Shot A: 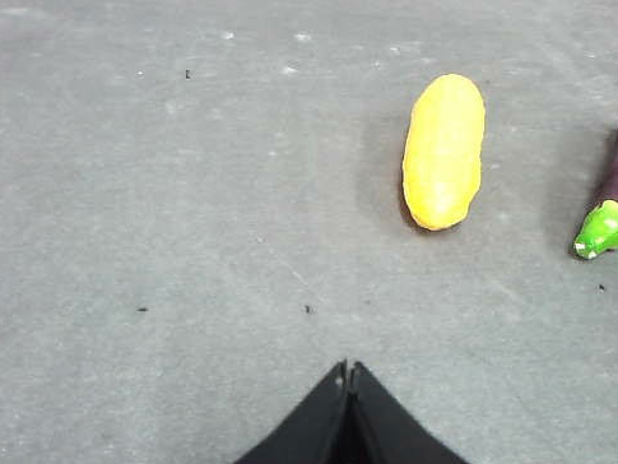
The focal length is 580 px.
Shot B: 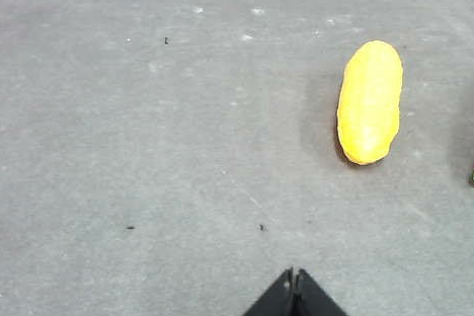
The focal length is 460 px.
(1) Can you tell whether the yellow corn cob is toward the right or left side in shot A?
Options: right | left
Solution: right
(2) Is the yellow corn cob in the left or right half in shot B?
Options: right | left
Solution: right
